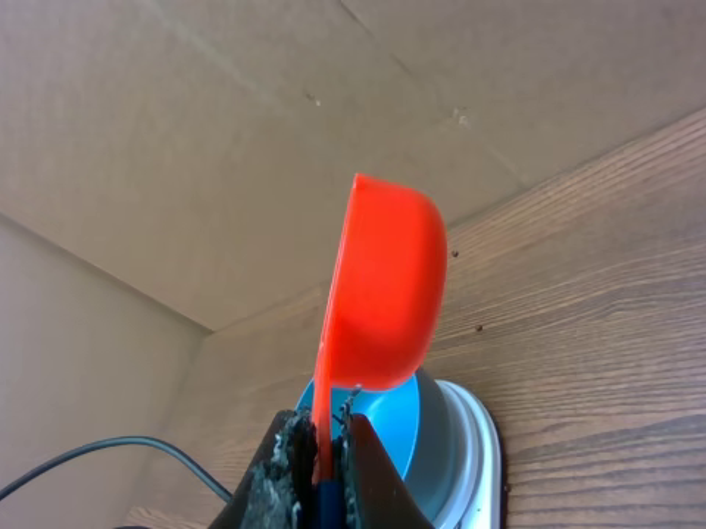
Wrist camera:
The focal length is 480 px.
At what distance from the camera does point <9, 422> appear? Answer in a sentence. -> That's 0.79 m.
Give me the depth of point <540, 393>. Tell me briefly. -> 0.37 m.
Point <161, 321> to point <640, 81>, how far? Answer in a sentence. -> My estimate is 0.93 m.
